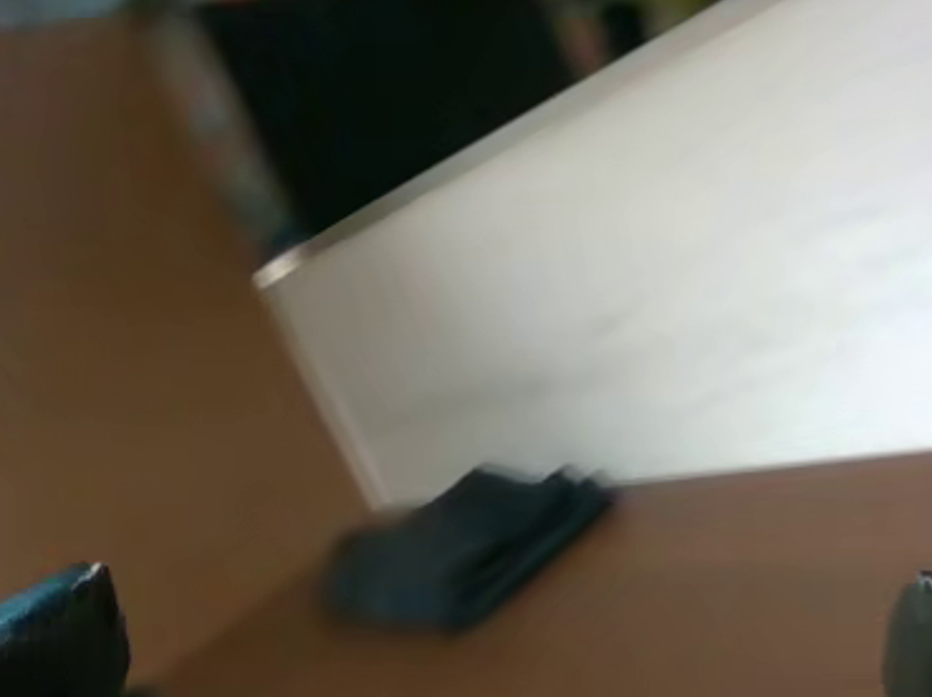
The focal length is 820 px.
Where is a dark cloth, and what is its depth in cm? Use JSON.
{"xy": [425, 574], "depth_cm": 75.8}
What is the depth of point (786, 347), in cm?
68.9
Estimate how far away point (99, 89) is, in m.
1.018
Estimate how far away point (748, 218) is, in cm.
66.9
